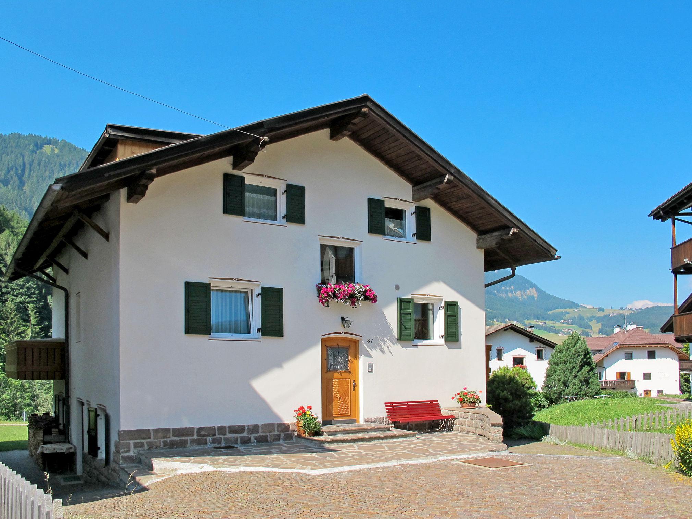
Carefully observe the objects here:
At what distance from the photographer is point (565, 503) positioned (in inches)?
320

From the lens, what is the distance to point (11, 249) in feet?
197

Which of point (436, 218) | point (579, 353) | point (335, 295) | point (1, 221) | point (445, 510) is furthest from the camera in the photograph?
point (1, 221)

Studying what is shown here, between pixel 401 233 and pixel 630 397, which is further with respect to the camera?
pixel 630 397

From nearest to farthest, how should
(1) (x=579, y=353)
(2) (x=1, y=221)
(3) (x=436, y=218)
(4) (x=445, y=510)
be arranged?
(4) (x=445, y=510) < (3) (x=436, y=218) < (1) (x=579, y=353) < (2) (x=1, y=221)

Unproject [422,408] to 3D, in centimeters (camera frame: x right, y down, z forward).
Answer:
(172, 334, 1449)

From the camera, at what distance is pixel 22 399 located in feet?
128

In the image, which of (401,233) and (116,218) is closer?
(116,218)

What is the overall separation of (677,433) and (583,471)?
5.96 feet

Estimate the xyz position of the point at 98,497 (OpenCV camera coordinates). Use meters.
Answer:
(-3.51, 3.37, 9.16)

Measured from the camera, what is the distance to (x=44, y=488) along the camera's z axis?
1278cm

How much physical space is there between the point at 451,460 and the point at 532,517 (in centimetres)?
382

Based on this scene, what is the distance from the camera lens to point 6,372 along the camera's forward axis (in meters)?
16.1

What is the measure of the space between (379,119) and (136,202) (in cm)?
530

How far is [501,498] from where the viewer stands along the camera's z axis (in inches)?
325

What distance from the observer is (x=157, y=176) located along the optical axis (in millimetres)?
11465

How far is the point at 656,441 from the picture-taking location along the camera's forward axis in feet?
40.3

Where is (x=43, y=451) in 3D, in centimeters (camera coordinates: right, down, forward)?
(-682, 434, 1460)

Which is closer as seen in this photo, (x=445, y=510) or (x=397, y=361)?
(x=445, y=510)

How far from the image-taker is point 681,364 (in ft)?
98.7

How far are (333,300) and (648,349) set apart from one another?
53.6 metres

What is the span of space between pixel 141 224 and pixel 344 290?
4202 mm

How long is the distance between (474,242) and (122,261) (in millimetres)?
8610
